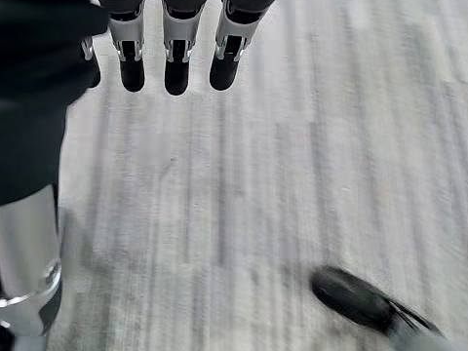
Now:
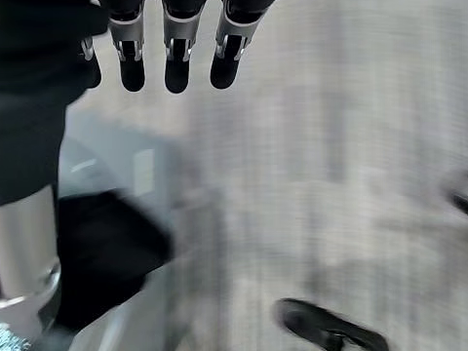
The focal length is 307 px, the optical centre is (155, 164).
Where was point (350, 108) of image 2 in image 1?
[236, 196]
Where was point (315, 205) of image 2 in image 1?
[202, 289]
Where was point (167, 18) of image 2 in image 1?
on the gripper
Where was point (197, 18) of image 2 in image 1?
on the gripper
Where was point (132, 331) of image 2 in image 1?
out of view
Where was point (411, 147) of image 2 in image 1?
[285, 238]
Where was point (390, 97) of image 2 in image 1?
[268, 190]
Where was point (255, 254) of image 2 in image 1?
[139, 346]
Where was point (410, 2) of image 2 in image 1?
[285, 113]
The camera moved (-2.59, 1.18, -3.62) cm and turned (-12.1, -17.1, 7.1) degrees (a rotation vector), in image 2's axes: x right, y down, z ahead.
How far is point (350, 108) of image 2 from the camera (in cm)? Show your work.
Match in image 1: (236, 196)
Lens distortion: small
Corrected for the turn = (236, 196) rotated by (12.1, 17.1, -7.1) degrees = (346, 112)
Parallax in x = 346 - 350 = -4 px, too small to triangulate
Depth: about 57.6 cm
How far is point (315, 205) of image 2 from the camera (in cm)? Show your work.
Match in image 1: (202, 289)
Lens distortion: small
Corrected for the turn = (202, 289) rotated by (12.1, 17.1, -7.1) degrees = (310, 214)
Parallax in y = 214 - 205 = 9 px, too small to triangulate
Depth: about 59.5 cm
